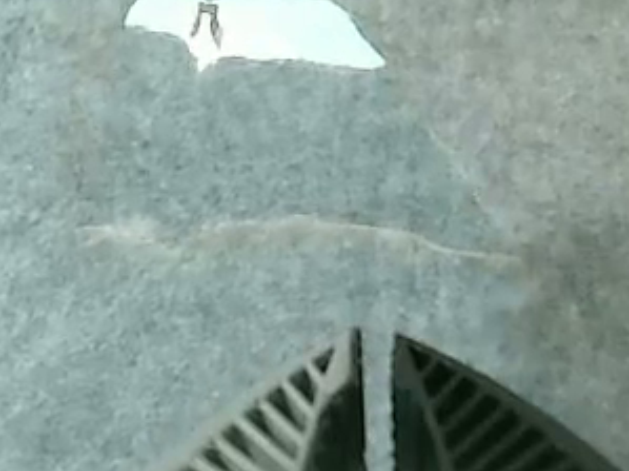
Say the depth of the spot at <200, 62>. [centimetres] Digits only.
20.1
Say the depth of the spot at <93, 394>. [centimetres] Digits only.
19.3
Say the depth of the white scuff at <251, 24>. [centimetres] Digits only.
19.9
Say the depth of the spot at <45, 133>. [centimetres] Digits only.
21.3
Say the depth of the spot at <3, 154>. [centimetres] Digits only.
21.6
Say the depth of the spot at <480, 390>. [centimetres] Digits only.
11.8
